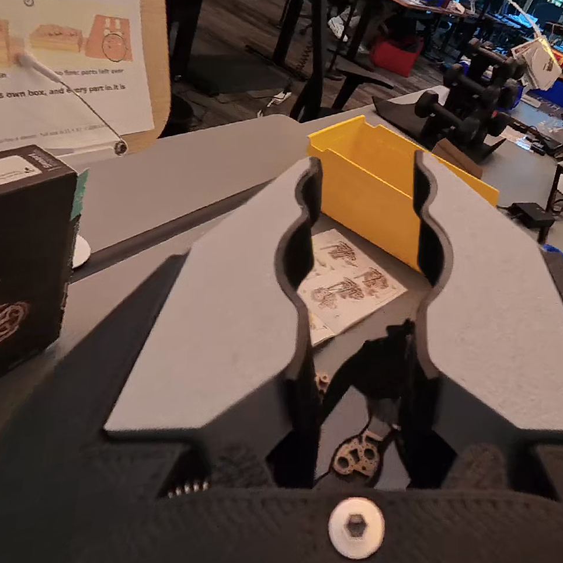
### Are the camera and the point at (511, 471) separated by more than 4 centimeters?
yep

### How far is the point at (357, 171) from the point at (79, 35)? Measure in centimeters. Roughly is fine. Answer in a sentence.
My estimate is 37 centimeters.

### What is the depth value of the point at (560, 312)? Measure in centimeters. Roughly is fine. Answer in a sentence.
I'd estimate 7 centimeters.

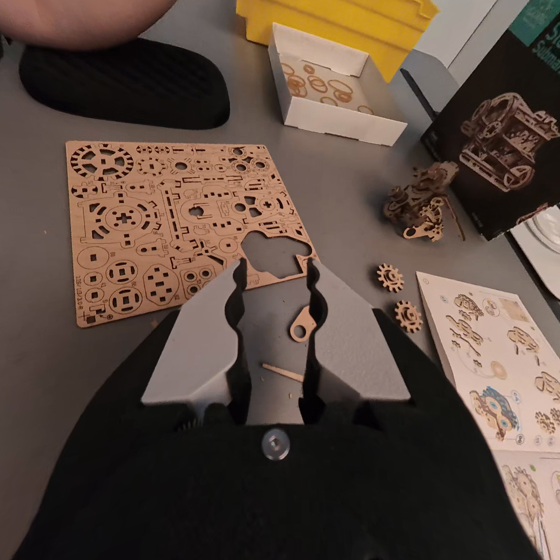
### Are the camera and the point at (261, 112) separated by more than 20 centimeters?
yep

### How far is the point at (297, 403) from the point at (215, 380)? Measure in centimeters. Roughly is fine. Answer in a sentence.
My estimate is 11 centimeters.

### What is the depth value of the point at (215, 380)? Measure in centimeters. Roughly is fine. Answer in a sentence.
I'd estimate 7 centimeters.

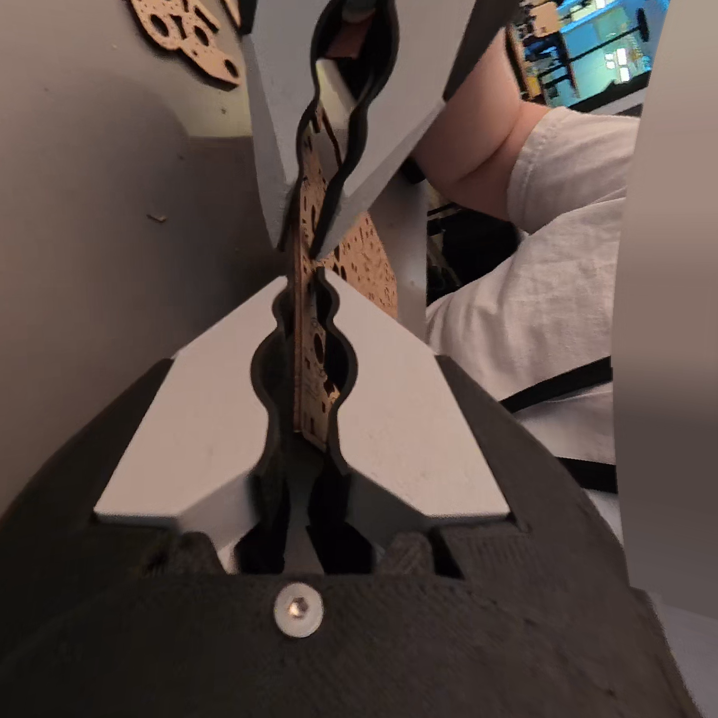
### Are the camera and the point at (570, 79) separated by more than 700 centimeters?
nope

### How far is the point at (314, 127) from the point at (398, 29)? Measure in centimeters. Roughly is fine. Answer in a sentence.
My estimate is 8 centimeters.

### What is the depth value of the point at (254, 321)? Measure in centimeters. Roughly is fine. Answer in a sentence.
I'd estimate 10 centimeters.

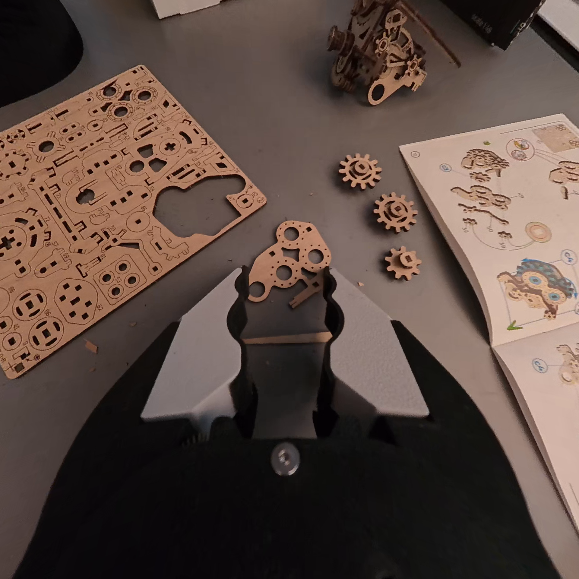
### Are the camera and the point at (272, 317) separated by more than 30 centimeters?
nope

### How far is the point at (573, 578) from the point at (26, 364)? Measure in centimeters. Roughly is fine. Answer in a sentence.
My estimate is 30 centimeters.

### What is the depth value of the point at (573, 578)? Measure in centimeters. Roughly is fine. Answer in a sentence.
I'd estimate 12 centimeters.

